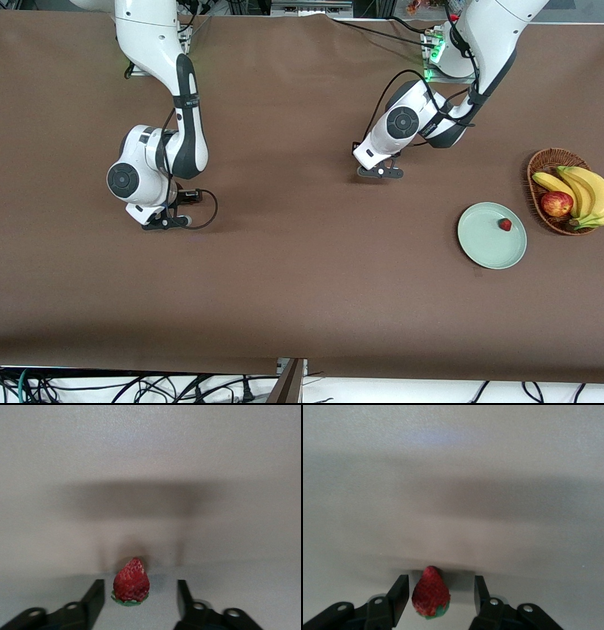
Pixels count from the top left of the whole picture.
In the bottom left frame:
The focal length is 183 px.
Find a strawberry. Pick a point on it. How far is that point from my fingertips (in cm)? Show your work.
Where the fingertips would meet: at (140, 588), depth ≈ 16.4 cm
Strawberry: at (131, 581), depth ≈ 13.7 cm
Ahead = object depth - fingertip depth = 13.7 - 16.4 = -2.7 cm
Right of the fingertips ≈ -0.5 cm
Down from the fingertips ≈ -1.6 cm
Distance = √(ahead² + right² + down²) = √((-2.7)² + (-0.5)² + (-1.6)²) = 3.2 cm
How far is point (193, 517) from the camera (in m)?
0.146
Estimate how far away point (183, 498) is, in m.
0.140
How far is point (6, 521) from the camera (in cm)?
14.1
